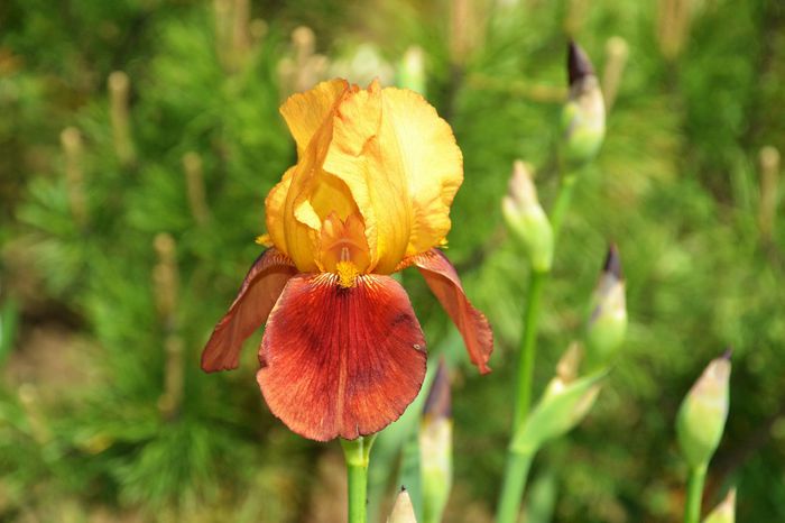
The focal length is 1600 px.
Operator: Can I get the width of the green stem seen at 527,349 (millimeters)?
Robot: ~7 millimeters.
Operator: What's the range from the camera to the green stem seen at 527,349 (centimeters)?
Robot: ~67.1 centimeters.
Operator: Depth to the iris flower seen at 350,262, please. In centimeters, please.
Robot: ~55.7 centimeters.
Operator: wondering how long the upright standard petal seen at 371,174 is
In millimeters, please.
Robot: ~62 millimeters.
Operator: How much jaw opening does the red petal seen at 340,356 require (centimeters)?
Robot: ~5.9 centimeters.
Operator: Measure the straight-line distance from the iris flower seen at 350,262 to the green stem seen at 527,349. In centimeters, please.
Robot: ~13.9 centimeters.
